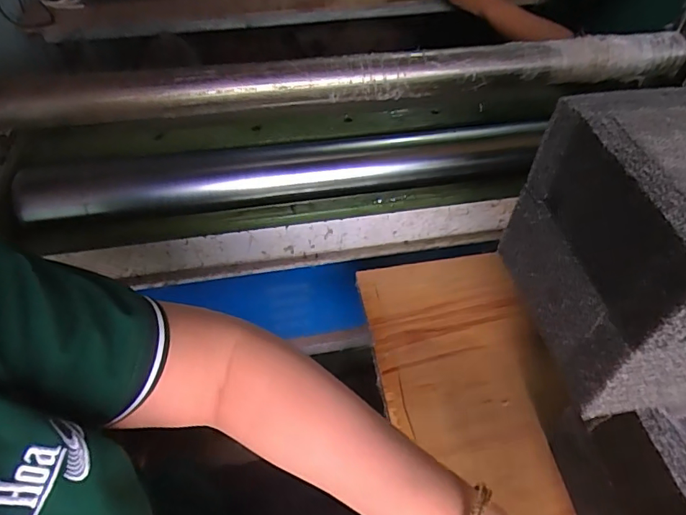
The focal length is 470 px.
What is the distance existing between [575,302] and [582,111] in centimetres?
12.2

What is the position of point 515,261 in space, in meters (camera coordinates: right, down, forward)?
(0.138, 0.003, 0.374)

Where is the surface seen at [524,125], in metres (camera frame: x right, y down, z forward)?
(0.253, -0.184, 0.637)

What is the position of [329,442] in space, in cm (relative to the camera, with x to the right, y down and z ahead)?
(-0.9, 12.2, 31.8)

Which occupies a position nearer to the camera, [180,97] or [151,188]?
[180,97]

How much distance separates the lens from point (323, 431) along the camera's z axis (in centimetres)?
32.0

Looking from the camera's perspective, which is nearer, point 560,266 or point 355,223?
point 560,266

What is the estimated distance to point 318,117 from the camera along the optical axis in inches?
25.96

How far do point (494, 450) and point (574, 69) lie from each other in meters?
0.436

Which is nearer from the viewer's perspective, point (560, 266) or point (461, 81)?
point (560, 266)

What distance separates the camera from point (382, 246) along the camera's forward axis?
0.643 metres

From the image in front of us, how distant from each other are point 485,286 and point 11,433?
0.477m

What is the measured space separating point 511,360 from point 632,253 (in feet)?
0.959

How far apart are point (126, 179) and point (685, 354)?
580 mm

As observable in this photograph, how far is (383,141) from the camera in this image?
2.010 ft

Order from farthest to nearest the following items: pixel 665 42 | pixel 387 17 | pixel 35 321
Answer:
1. pixel 387 17
2. pixel 665 42
3. pixel 35 321

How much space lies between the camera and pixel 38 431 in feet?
0.698

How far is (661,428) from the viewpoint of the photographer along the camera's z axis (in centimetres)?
31.8

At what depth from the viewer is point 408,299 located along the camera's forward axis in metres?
0.555

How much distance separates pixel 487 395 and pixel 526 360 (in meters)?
0.065

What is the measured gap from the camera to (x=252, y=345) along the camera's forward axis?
1.113ft

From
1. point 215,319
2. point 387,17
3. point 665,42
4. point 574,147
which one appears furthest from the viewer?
point 387,17

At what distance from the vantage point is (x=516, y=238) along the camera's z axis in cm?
36.7
